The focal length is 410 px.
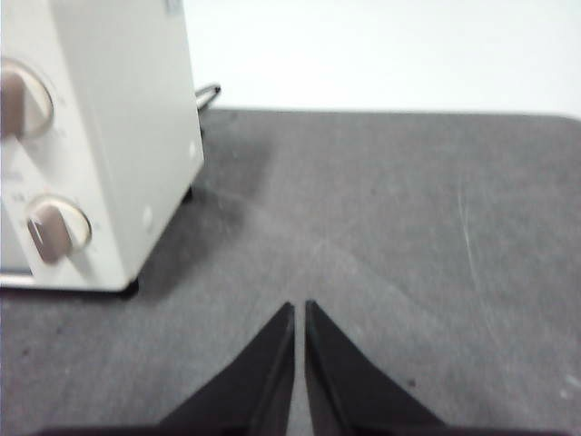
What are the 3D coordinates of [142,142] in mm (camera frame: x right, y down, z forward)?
(-107, -51, 283)

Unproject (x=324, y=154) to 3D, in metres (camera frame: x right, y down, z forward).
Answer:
(0.035, -0.082, 0.539)

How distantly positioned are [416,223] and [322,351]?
12.90 inches

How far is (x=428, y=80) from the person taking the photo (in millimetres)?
664

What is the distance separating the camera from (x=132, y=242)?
273mm

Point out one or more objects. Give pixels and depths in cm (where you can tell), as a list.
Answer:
- oven (118, 136): 24.9 cm
- cable (206, 94)

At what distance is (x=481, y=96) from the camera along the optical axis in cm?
67.4

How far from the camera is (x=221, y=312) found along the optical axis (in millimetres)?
295

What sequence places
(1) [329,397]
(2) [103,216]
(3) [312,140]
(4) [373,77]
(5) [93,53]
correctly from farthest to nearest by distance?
(4) [373,77] > (3) [312,140] > (2) [103,216] > (5) [93,53] > (1) [329,397]

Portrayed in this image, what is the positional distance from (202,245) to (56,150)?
0.160m

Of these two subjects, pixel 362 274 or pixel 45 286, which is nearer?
pixel 45 286

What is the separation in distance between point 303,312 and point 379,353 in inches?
2.40

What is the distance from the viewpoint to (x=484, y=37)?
2.050 ft

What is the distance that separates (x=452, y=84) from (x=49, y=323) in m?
0.638

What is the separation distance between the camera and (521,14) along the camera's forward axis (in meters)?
0.605

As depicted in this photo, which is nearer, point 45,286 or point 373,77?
point 45,286

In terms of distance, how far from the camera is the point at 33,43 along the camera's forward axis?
19.3cm

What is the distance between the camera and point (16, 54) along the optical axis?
0.196 m
